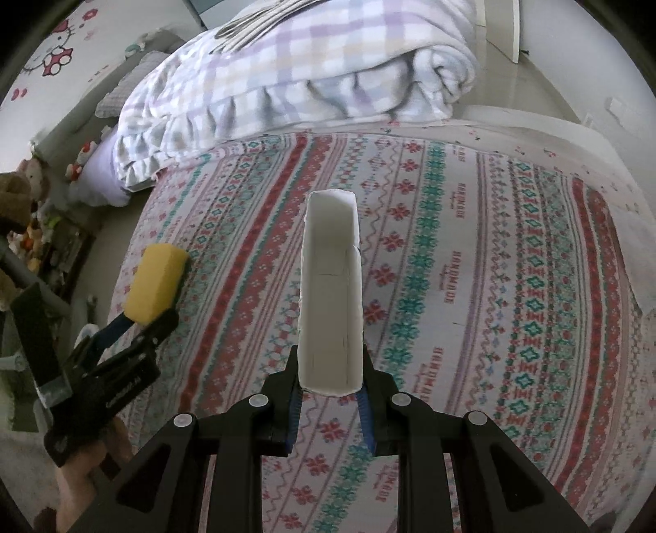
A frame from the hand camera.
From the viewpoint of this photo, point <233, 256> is 22.3cm away.
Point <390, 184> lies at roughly 20.5cm from the camera.
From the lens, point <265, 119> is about 21.7cm away.
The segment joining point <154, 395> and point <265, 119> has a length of 30.4cm.
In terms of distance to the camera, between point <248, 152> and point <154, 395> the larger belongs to point <248, 152>.
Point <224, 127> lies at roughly 23.0cm from the camera.
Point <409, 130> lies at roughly 21.8cm from the camera.
